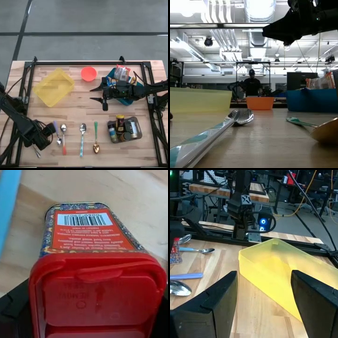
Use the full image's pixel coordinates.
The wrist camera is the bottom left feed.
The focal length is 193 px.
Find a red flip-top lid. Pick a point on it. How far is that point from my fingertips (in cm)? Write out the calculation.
Where the fingertips would meet: at (86, 276), depth ≈ 11.0 cm
Red flip-top lid: at (91, 282), depth ≈ 6.1 cm
Forward = object depth − fingertip depth = 6.1 − 11.0 = -4.9 cm
Right of the fingertips ≈ -0.3 cm
Down from the fingertips ≈ -0.6 cm
Total distance = √(forward² + right² + down²) = √((-4.9)² + (-0.3)² + (-0.6)²) = 4.9 cm
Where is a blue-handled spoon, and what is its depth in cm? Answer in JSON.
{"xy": [5, 200], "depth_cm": 12.6}
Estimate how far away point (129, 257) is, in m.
0.062
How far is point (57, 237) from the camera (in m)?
0.078
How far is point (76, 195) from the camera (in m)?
0.132
